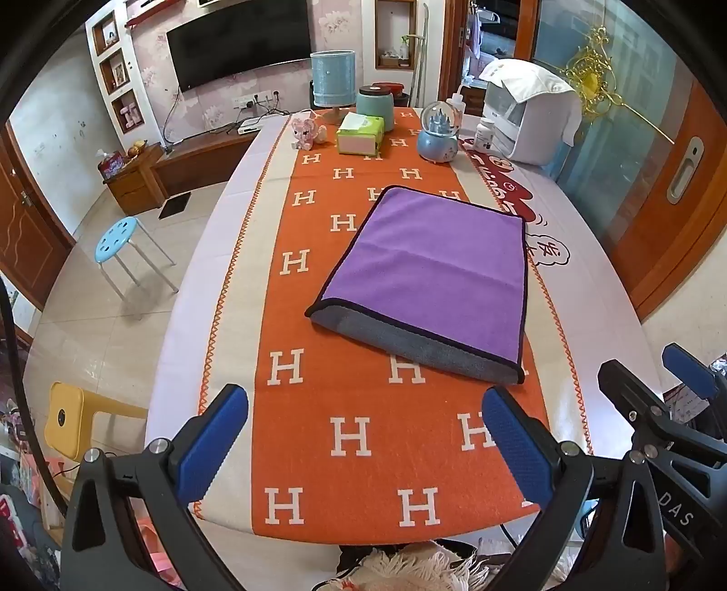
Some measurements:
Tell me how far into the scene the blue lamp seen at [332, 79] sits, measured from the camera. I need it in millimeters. 610 millimeters
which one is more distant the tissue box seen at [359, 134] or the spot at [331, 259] the tissue box seen at [359, 134]
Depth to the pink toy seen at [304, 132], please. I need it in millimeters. 610 millimeters
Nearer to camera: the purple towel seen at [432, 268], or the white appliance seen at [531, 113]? the purple towel
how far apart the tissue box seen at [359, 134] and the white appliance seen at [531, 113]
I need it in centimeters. 45.0 centimeters
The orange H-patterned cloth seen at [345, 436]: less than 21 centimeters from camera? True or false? false
